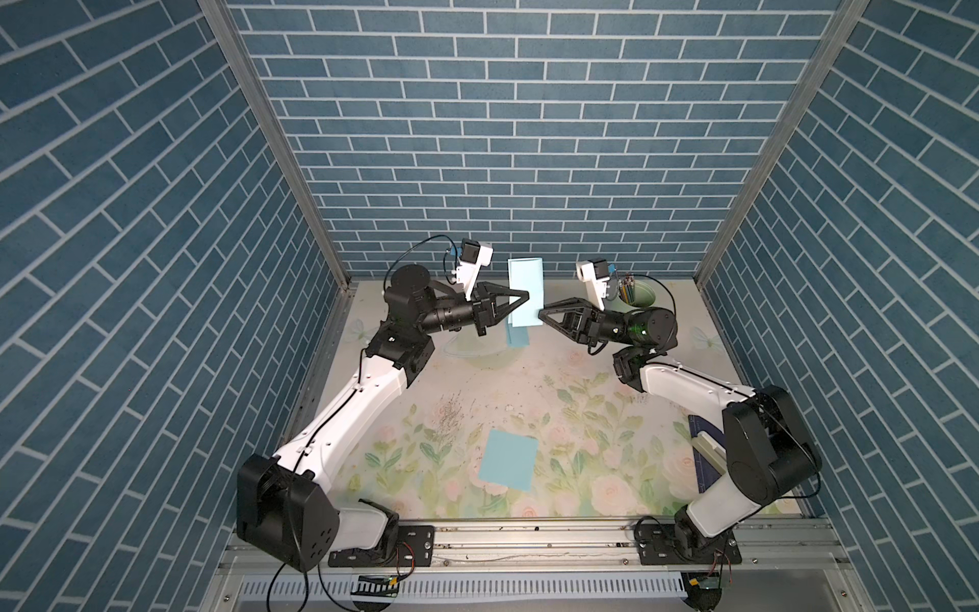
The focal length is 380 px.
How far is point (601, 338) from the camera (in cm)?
67.4
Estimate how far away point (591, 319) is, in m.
0.66
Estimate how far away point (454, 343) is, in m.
1.07
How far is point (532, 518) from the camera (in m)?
0.79
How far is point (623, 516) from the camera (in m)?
0.80
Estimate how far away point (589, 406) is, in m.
0.95
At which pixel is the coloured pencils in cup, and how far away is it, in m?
(625, 285), 0.981 m
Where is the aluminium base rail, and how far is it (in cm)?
(821, 545), 76.4 cm
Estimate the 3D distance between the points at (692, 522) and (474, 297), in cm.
54.1
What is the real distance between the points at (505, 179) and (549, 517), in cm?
81.6
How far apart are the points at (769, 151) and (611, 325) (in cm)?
66.8
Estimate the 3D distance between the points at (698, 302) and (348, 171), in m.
1.10
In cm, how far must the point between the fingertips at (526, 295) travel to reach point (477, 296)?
10.0
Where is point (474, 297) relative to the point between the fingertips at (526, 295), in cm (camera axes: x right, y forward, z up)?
-8.5, -6.3, -0.5
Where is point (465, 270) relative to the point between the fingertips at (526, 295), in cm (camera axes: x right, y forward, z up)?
-10.0, -5.4, 3.8
